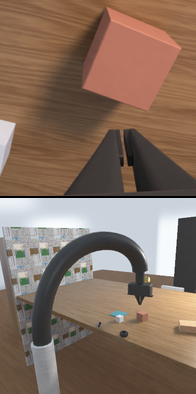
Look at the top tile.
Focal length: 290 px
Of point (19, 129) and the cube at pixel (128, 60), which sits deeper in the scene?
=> Point (19, 129).
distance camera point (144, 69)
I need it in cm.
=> Roughly 15.9 centimetres.
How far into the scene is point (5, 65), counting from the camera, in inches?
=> Roughly 7.9 inches.
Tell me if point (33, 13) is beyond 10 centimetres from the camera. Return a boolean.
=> True
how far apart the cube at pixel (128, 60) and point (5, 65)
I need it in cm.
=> Roughly 9.1 centimetres.
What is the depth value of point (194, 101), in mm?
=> Roughly 215 millimetres.
